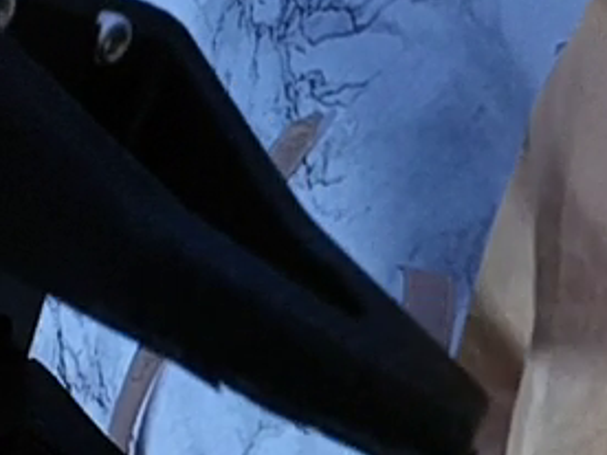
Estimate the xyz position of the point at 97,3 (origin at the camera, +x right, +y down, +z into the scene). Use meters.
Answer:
(-0.026, -0.028, 0.091)

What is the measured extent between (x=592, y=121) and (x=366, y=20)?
0.542ft

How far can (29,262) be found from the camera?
59 millimetres

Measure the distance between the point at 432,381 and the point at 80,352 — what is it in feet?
0.74

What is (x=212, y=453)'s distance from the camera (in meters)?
0.20

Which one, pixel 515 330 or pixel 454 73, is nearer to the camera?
pixel 515 330

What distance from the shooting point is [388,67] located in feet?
0.73

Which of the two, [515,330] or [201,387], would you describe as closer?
[515,330]

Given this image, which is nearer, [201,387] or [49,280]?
[49,280]

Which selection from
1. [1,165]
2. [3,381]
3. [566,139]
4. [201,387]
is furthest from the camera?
[201,387]

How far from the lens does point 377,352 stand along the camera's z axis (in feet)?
0.21

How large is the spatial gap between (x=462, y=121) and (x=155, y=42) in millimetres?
115

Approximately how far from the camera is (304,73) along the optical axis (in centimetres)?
24.6

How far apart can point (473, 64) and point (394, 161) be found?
3.4cm

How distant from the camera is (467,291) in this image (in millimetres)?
172

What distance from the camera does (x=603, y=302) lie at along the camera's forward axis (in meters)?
0.08

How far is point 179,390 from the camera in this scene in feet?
0.73

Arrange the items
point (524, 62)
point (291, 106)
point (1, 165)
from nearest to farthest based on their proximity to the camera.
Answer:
1. point (1, 165)
2. point (524, 62)
3. point (291, 106)

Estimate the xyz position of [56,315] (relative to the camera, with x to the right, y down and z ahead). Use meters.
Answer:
(-0.098, 0.033, 0.288)

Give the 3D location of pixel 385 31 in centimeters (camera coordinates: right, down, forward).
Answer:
(2.4, -6.1, 22.9)

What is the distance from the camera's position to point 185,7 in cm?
32.1

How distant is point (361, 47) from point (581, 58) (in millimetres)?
154
